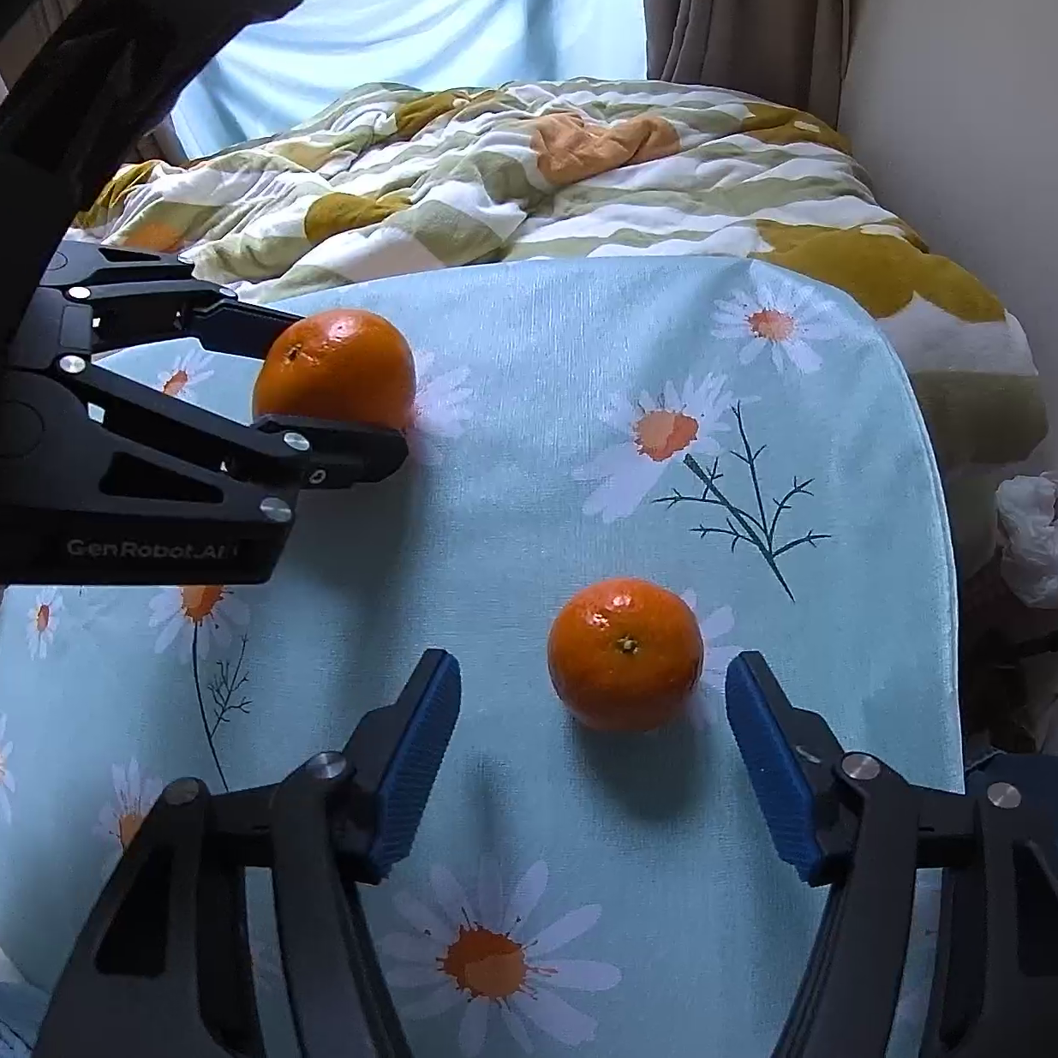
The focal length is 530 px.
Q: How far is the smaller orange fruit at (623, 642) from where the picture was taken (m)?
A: The smaller orange fruit at (623, 642) sits about 0.110 m away.
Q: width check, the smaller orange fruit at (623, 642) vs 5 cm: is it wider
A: No.
